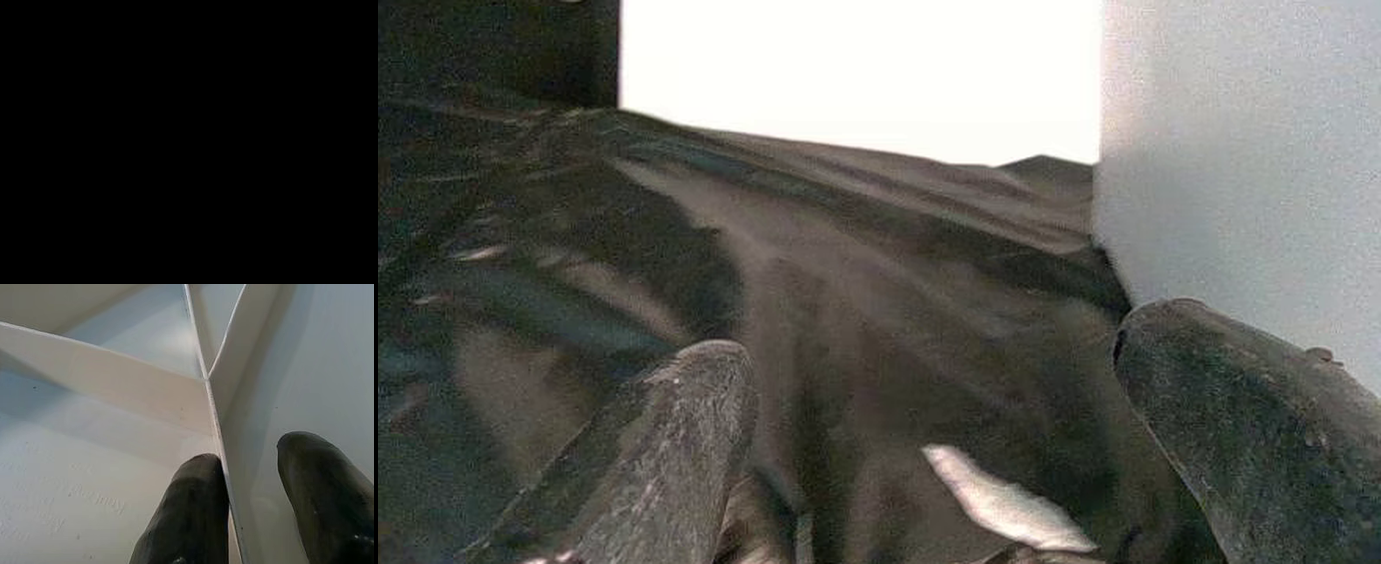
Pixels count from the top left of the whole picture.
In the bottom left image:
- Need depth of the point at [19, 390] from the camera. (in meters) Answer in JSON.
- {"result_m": 0.150}
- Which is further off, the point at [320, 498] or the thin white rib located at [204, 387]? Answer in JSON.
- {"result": "thin white rib located at [204, 387]"}
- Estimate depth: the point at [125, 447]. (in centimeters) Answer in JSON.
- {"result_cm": 12.8}
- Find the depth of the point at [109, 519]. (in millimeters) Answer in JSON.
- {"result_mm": 114}
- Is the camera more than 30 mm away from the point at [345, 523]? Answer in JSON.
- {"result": true}
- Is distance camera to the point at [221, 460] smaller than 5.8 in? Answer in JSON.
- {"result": true}
